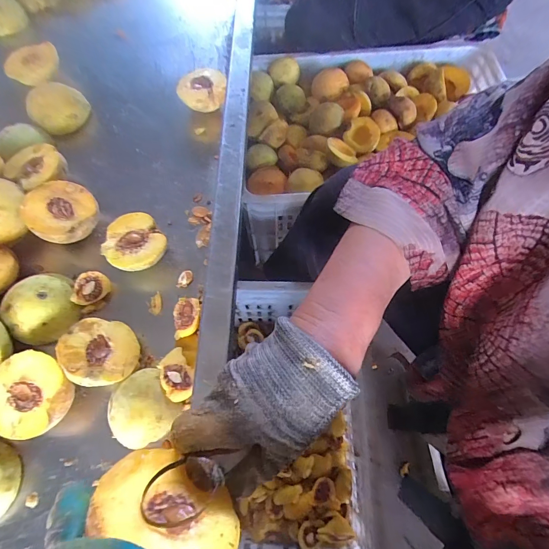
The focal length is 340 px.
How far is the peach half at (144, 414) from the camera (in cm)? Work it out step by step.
Edges: (120, 443), (181, 403)
Real size ≈ 6.4 cm
Size in pixels = √((181 - 120)² + (443 - 403)²) = 73 px
Distance = focal length × real size / size in pixels = 340 × 6.4 / 73 = 29.8 cm
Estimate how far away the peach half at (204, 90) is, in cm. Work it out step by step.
Edges: (176, 90), (225, 90)
Real size ≈ 6.6 cm
Size in pixels = 225 - 176 = 49 px
Distance = focal length × real size / size in pixels = 340 × 6.6 / 49 = 45.8 cm
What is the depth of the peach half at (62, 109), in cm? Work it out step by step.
Edges: (25, 108), (91, 108)
Real size ≈ 8.4 cm
Size in pixels = 91 - 25 = 66 px
Distance = focal length × real size / size in pixels = 340 × 8.4 / 66 = 43.3 cm
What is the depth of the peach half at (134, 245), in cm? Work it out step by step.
Edges: (100, 245), (167, 245)
Real size ≈ 7.0 cm
Size in pixels = 167 - 100 = 67 px
Distance = focal length × real size / size in pixels = 340 × 7.0 / 67 = 35.5 cm
